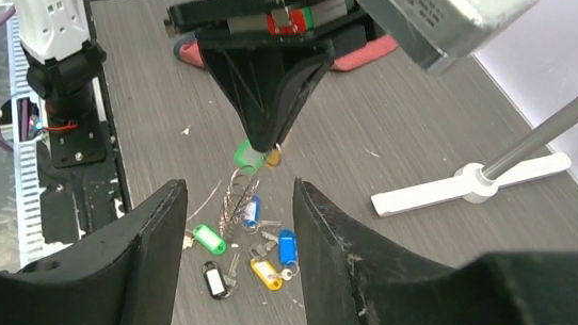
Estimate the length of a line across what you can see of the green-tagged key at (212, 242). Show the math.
Real size ≈ 4.9 cm
Edge pixels: (196, 226), (223, 253)
Size in the image = sqrt((223 - 196)^2 + (253 - 226)^2) = 38 px
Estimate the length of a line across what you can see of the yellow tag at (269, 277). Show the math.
Real size ≈ 4.3 cm
Edge pixels: (256, 261), (279, 288)
Size in the image = sqrt((279 - 256)^2 + (288 - 261)^2) = 35 px
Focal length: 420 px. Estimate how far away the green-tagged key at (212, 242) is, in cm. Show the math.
Distance = focal length * real size / size in the image = 420 * 4.9 / 38 = 54.2 cm
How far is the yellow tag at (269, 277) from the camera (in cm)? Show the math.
Distance = focal length * real size / size in the image = 420 * 4.3 / 35 = 51.6 cm
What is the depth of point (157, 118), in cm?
63.5
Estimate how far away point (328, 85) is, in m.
0.73
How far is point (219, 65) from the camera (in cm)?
24.0
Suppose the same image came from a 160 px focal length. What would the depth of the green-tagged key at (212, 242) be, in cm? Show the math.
Distance = focal length * real size / size in the image = 160 * 4.9 / 38 = 20.6 cm
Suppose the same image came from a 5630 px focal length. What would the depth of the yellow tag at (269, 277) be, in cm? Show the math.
Distance = focal length * real size / size in the image = 5630 * 4.3 / 35 = 691.7 cm
